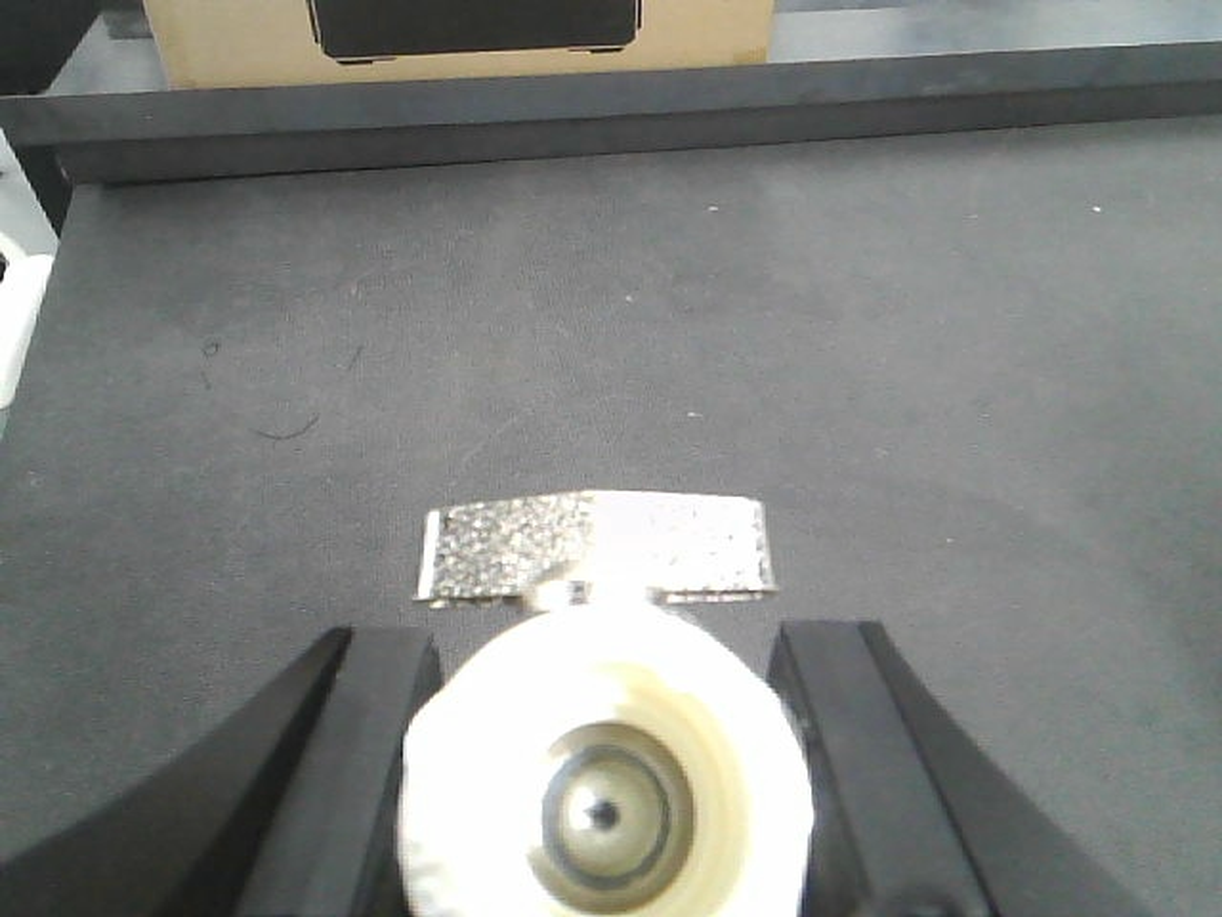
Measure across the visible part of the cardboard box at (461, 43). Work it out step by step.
Actual span ≈ 43.0 cm
Endpoints: (159, 43), (766, 43)
Apparent span = 766 - 159 = 607 px
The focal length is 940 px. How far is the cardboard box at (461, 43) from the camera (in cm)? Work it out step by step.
Depth = focal length * actual span / apparent span = 940 * 43.0 / 607 = 66.6 cm
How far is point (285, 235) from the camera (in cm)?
71.2
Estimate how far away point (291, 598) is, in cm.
52.2
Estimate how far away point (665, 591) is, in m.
0.120
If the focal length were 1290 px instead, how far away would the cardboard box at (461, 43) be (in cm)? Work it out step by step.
Depth = focal length * actual span / apparent span = 1290 * 43.0 / 607 = 91.4 cm
